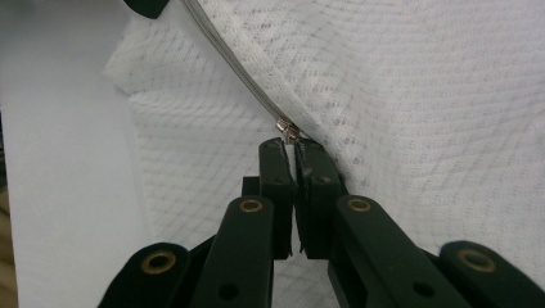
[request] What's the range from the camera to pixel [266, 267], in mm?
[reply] Maybe 51 mm.
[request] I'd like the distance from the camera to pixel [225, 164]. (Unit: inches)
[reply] That's 5.3 in.
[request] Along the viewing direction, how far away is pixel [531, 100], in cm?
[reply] 11.2 cm.
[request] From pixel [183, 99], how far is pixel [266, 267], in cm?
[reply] I'd say 12.4 cm.
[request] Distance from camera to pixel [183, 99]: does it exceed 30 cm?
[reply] nope
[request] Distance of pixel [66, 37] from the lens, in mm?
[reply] 201 mm or so.
